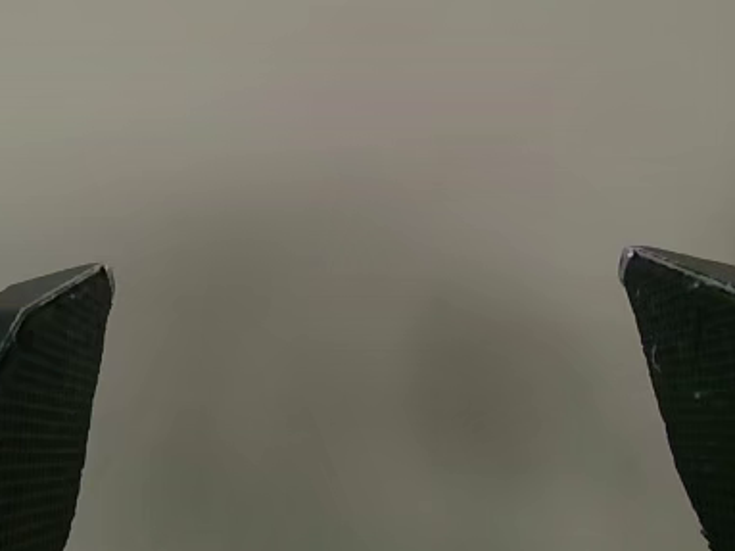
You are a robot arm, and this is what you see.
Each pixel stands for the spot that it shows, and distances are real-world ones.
1. Give me the direct distance from the spot at pixel (682, 448) to the spot at pixel (4, 398).
approx 7.5 centimeters
2. Please report the distance between the lens and the spot at pixel (682, 448).
I'd say 9.3 centimeters.
3. How far into the scene is the spot at pixel (684, 367), counting from the camera?
Its depth is about 9.1 centimeters.
4. Could you estimate how far the spot at pixel (724, 304) is from the camera?
Roughly 8.2 centimeters from the viewpoint.
5. Are the camera and the spot at pixel (4, 398) less than 10 centimeters apart? True or false?
true
